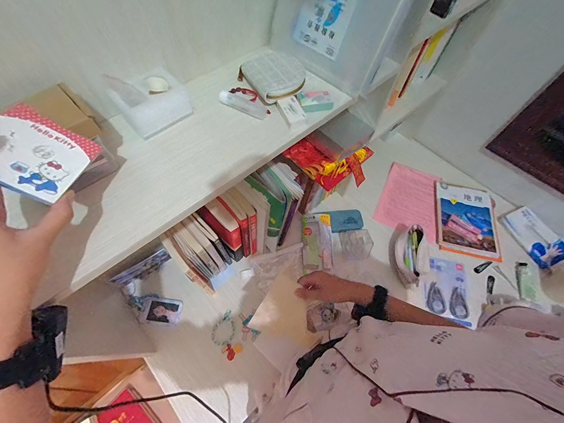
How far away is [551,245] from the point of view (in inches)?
31.68

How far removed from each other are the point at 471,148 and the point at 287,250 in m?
0.691

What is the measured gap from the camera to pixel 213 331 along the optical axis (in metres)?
0.706

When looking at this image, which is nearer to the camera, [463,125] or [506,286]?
[506,286]

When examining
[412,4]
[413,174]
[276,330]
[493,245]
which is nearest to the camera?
[412,4]

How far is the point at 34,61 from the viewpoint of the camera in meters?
0.315

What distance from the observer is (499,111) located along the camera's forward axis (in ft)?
2.437

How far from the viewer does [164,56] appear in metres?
0.389

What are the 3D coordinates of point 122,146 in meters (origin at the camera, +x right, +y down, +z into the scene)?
(-0.237, -0.097, 0.380)

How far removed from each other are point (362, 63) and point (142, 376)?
108.7cm

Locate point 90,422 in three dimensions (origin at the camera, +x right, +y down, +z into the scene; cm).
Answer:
(-56.8, 62.4, 75.8)

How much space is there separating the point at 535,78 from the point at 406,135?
44.2cm

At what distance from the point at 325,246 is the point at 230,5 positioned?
0.622 metres

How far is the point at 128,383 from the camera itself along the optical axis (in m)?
0.826

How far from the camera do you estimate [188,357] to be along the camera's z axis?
67.3cm

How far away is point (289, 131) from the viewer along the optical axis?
1.324 feet

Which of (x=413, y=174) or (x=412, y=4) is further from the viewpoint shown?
(x=413, y=174)

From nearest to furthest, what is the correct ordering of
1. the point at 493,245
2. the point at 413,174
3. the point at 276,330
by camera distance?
the point at 276,330
the point at 493,245
the point at 413,174

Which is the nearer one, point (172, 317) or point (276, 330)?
point (276, 330)

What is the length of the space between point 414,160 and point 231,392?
1058mm

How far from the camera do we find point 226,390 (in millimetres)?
638

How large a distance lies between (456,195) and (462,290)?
326mm

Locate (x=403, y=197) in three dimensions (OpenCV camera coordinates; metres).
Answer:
(0.428, -0.051, 0.900)
